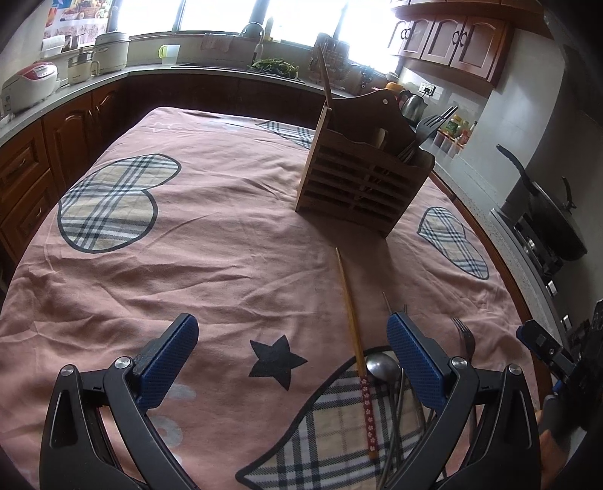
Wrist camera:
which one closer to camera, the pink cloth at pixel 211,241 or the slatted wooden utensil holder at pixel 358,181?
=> The pink cloth.
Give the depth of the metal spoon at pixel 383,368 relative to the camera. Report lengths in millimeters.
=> 177 millimeters.
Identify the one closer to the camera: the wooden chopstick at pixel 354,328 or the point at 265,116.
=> The wooden chopstick at pixel 354,328.
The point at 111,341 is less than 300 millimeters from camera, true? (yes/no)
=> Yes.
